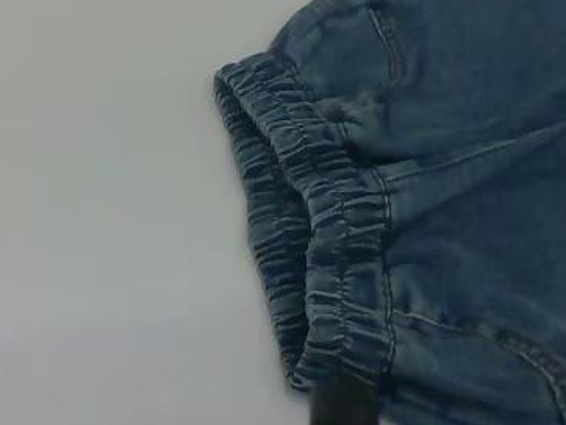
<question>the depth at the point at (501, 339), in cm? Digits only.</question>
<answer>48.6</answer>
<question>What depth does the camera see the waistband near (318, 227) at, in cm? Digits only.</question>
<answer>50.9</answer>
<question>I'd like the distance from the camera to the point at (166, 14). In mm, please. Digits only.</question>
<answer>653</answer>
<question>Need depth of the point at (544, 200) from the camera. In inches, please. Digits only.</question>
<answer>21.2</answer>
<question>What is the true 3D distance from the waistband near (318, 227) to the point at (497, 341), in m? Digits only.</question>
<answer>0.108</answer>
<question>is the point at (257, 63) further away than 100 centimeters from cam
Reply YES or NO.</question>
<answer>NO</answer>
